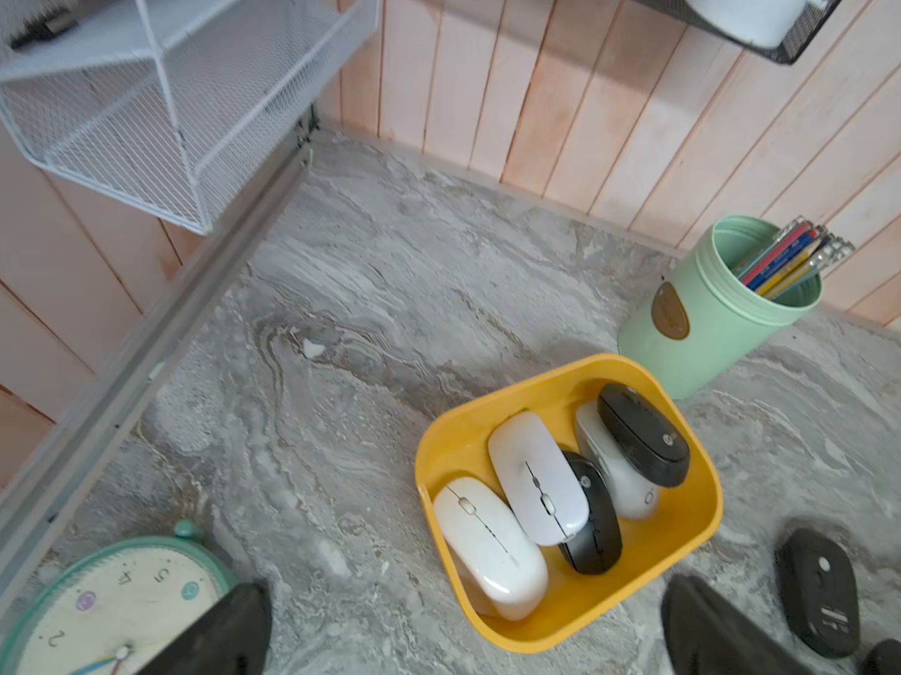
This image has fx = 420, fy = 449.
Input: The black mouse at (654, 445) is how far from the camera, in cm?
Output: 33.4
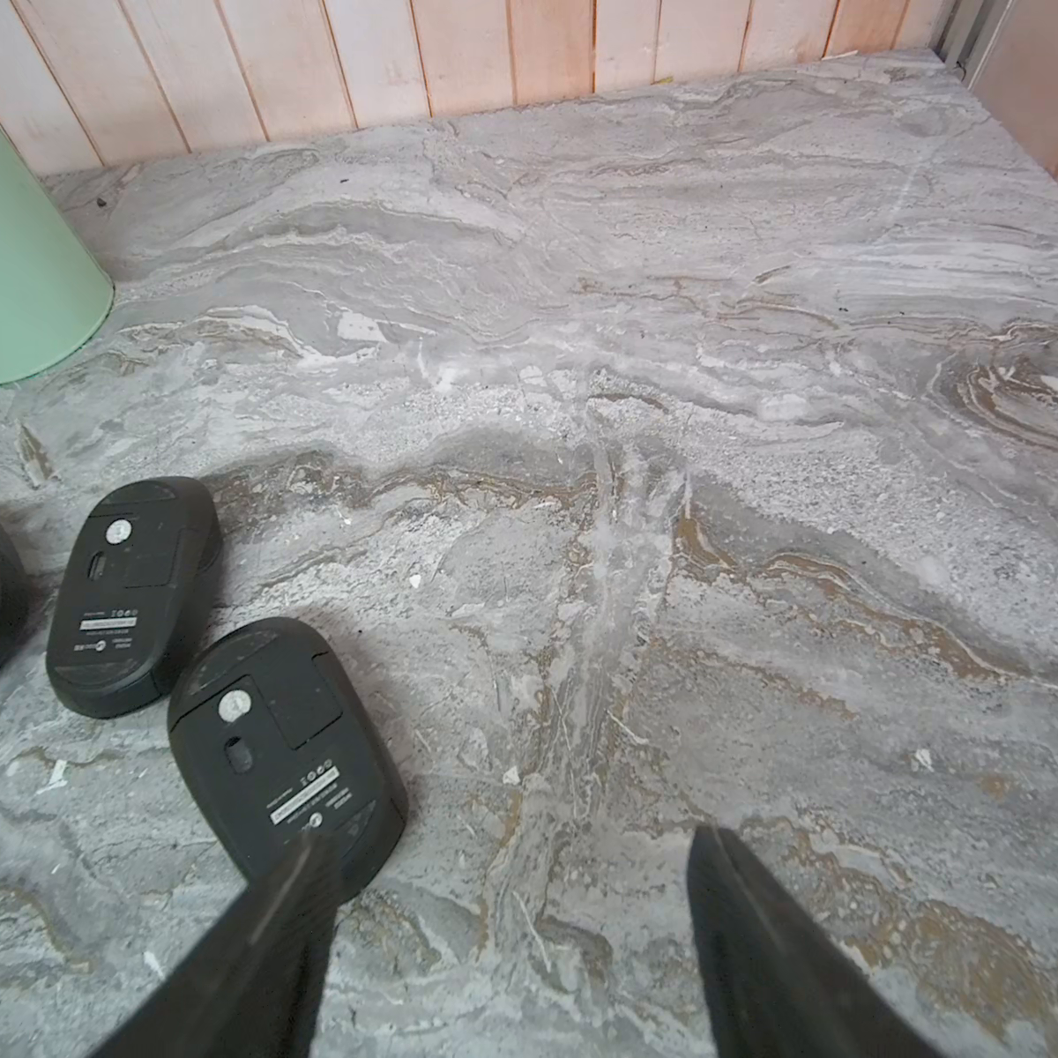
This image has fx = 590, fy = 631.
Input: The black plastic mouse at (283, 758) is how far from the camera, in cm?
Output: 19.9
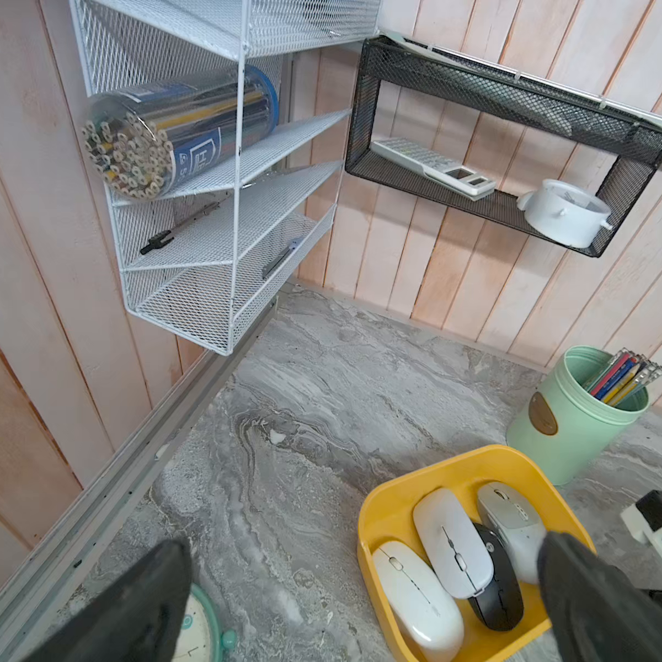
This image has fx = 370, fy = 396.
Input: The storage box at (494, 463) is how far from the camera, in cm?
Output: 46.0
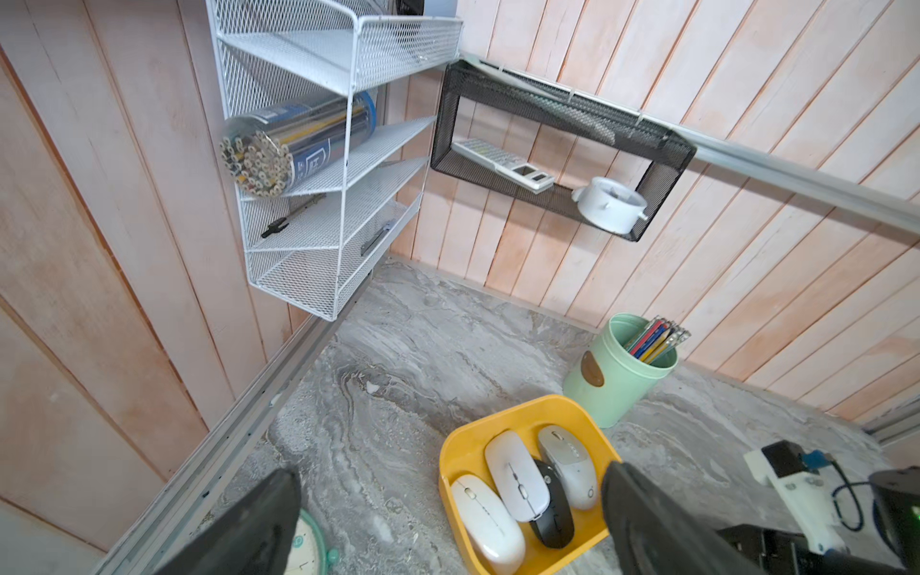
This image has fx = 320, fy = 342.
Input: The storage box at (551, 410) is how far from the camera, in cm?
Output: 48.3
